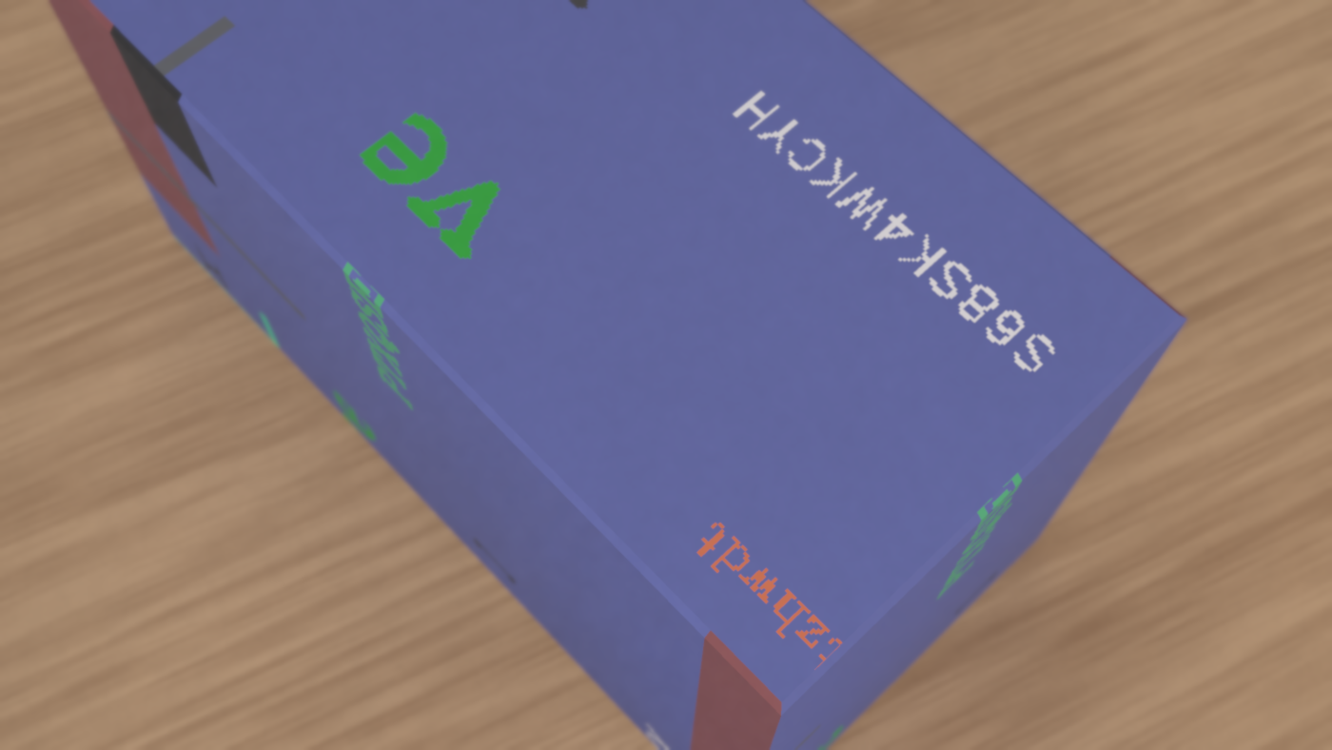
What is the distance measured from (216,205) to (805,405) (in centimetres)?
8.7

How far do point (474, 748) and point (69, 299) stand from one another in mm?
97

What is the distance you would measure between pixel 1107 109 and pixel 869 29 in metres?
0.042

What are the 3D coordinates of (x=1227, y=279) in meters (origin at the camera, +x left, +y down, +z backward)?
(-0.090, -0.015, -0.262)

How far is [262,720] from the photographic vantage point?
9.09 inches

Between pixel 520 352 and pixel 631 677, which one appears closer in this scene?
pixel 520 352

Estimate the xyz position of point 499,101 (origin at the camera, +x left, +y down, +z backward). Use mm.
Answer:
(19, -31, -185)

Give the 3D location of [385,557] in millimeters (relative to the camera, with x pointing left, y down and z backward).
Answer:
(41, 27, -241)

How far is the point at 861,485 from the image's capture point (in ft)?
0.546

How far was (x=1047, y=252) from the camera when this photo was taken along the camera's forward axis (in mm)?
178

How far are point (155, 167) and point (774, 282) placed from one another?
10.1 centimetres

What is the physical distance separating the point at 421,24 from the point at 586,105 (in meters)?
0.022

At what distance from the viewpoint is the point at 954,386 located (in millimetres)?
171

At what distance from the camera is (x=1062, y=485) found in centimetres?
20.8

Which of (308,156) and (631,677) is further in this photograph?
(631,677)

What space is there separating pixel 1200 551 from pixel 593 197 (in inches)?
4.60

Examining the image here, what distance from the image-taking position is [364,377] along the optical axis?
21.1cm

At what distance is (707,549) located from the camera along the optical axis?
0.536ft

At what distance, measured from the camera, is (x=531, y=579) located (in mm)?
216

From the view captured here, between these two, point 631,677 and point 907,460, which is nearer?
point 907,460

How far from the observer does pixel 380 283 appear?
175 mm
